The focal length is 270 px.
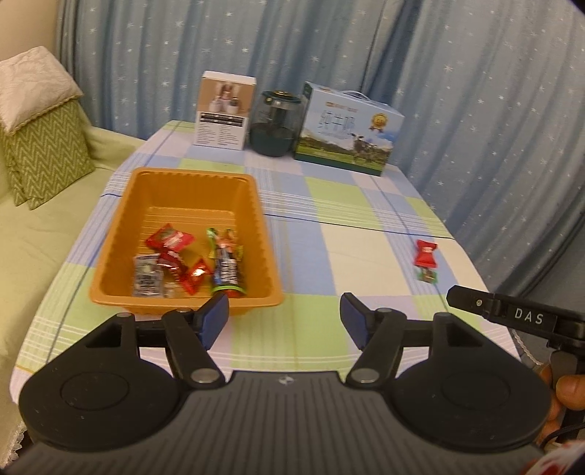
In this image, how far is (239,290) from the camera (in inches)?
13.48

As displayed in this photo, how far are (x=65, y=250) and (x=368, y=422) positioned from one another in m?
0.98

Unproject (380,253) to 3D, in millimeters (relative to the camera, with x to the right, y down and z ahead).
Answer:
(180, 41, 503)

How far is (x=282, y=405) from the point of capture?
51 millimetres

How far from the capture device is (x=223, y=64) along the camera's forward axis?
2.818ft

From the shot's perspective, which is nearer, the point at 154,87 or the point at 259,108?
the point at 259,108

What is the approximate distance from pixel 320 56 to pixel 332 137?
39.5 cm

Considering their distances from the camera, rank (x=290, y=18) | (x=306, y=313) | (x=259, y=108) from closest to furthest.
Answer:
(x=306, y=313) → (x=259, y=108) → (x=290, y=18)

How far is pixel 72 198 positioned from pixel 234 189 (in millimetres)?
852

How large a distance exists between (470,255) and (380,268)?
1003mm

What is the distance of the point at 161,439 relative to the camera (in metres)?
0.04

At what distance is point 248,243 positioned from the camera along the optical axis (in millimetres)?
396

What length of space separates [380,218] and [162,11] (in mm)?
1112

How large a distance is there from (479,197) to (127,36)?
171.7cm

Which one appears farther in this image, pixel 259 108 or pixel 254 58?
pixel 254 58

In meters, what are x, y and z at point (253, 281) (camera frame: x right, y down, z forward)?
(-0.042, 0.065, 0.352)

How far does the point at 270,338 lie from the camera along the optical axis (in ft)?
1.05

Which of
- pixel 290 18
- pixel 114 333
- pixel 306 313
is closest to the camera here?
pixel 114 333

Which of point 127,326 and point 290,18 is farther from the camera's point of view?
point 290,18

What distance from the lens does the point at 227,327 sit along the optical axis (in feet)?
1.04

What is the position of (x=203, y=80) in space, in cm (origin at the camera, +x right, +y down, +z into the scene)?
(-19.7, -36.0, 56.2)

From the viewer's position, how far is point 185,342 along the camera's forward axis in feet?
0.25

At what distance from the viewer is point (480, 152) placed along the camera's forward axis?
0.82 m
